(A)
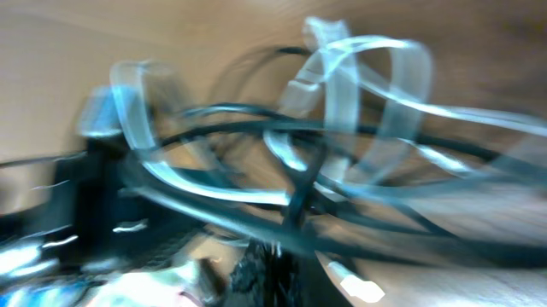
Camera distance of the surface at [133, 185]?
Around 17.1 centimeters.
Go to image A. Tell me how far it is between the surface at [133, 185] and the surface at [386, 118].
Around 18.2 centimeters.
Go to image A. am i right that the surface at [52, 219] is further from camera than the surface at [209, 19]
No.
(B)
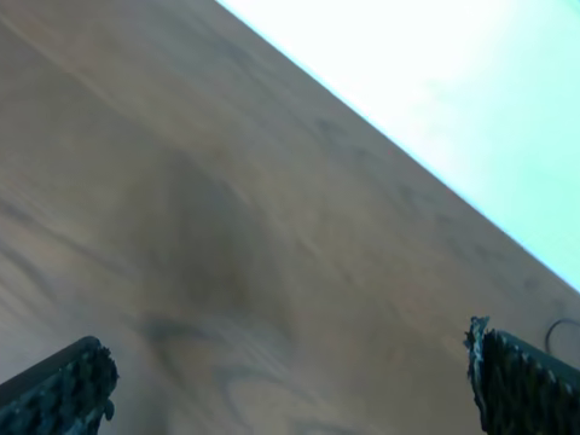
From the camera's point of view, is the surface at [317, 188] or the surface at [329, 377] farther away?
The surface at [317, 188].
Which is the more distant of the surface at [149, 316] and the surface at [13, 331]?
The surface at [149, 316].
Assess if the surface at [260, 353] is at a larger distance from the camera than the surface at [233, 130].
No.
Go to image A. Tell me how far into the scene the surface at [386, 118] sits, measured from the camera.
Around 20.8 centimeters.
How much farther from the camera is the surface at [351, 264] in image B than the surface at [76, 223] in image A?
45.5 centimeters.
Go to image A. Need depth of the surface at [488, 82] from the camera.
Around 15.1 centimeters.
